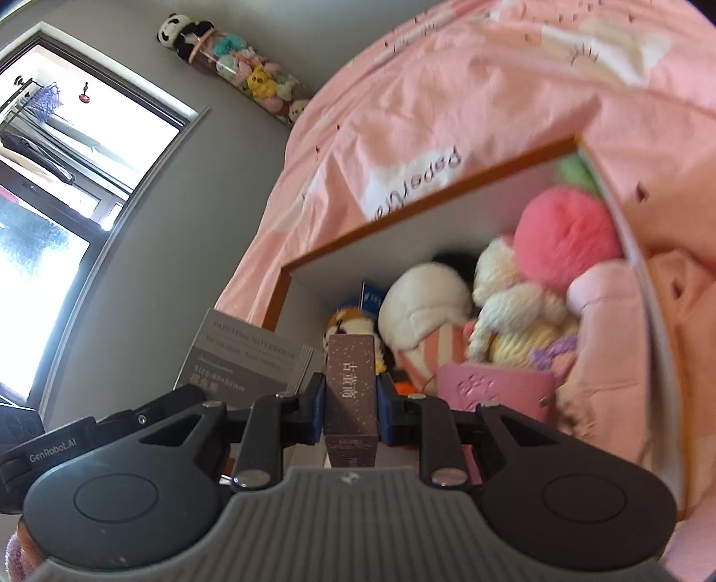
As for the brown box at pixel x=350, y=381 and pixel x=151, y=335, the farther away is pixel x=151, y=335.
Seen from the camera, of pixel x=355, y=309 and pixel x=137, y=335 the further one is pixel x=137, y=335.
Behind pixel x=577, y=265, at a greater camera distance, sits pixel x=425, y=134, by 0.216 meters.
The vector from the brown box at pixel x=350, y=381 to pixel x=355, y=309 has a length of 0.206 meters.
